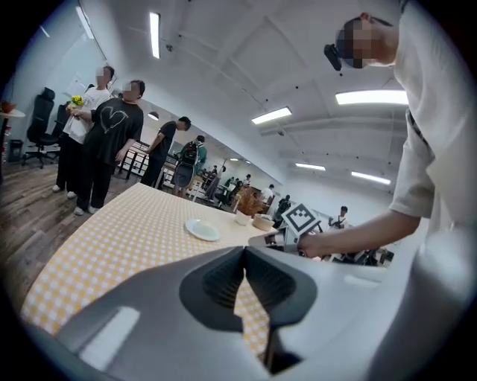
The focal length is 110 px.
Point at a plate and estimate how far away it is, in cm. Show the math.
Location: (202, 230)
Edge pixels: (185, 221), (219, 238)
Span in pixels = √((219 − 185)² + (238 − 221)²) = 38 px
Real span ≈ 15.8 cm
Distance from the camera = focal length × real span ÷ span in pixels = 110 × 15.8 ÷ 38 = 45.7 cm
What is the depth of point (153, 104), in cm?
221.8
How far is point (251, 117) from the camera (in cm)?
357.6
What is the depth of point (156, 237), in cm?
26.6
